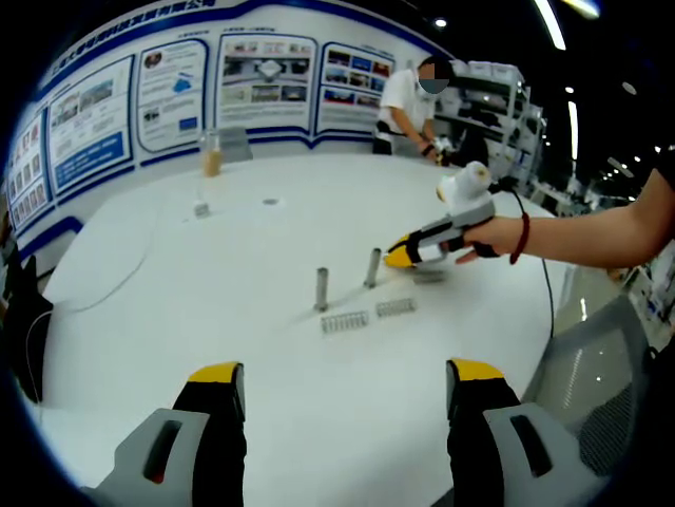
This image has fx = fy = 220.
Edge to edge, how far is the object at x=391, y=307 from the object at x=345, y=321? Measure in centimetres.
1.4 cm
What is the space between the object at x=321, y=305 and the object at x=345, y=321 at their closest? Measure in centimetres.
1.0 cm
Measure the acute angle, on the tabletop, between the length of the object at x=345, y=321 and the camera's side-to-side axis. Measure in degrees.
14 deg
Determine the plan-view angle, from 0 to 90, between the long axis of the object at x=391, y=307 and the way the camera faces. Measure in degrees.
71 deg
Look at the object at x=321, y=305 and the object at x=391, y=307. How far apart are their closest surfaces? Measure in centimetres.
6.2 cm
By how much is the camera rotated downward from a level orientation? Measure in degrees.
35 deg
